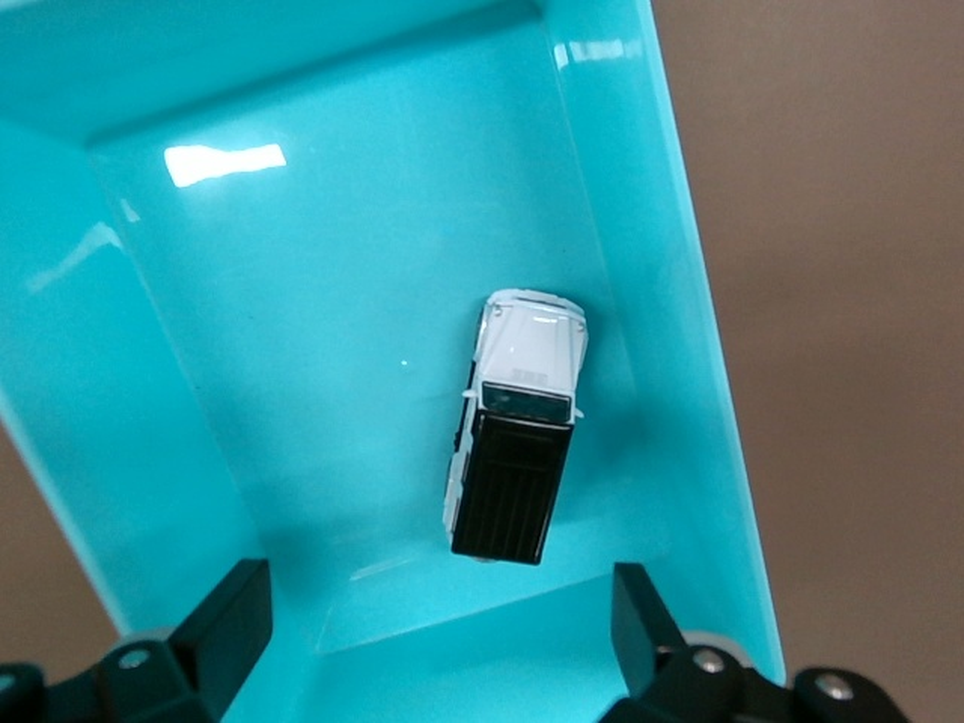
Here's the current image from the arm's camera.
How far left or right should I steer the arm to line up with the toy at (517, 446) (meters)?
right: 0.026 meters
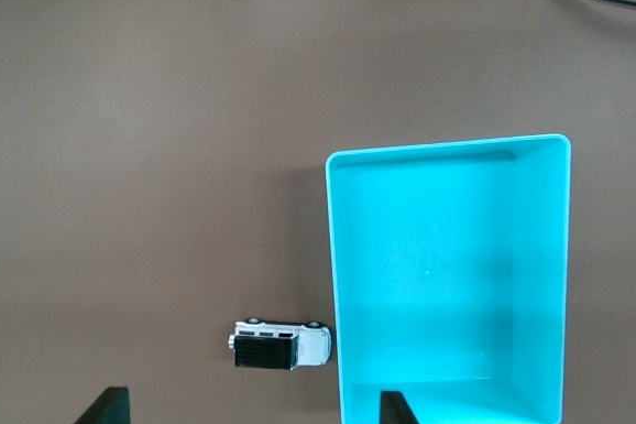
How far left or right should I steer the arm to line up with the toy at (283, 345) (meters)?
right: 0.010 meters
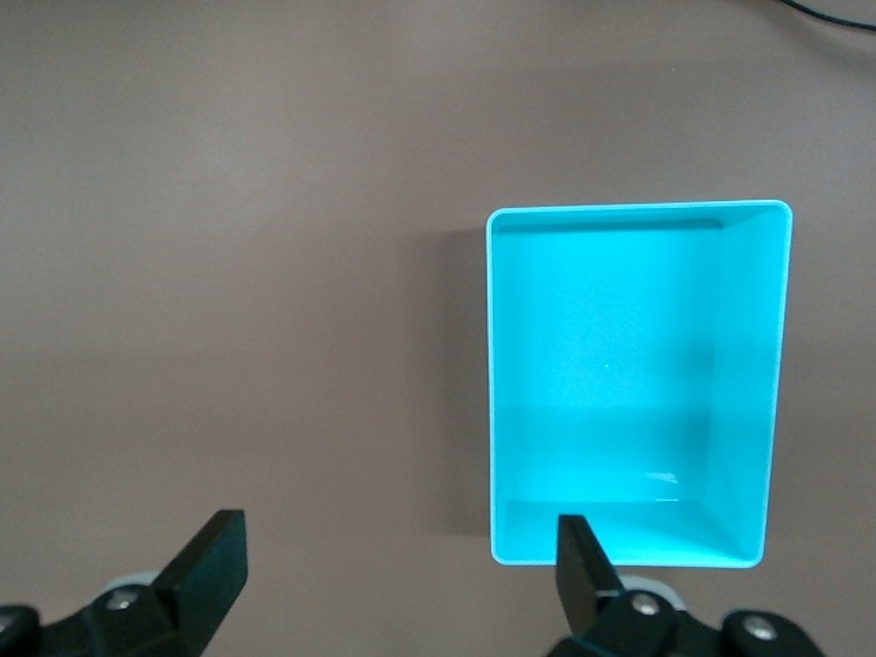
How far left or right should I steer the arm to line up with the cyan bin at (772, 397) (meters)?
right: 0.296 meters
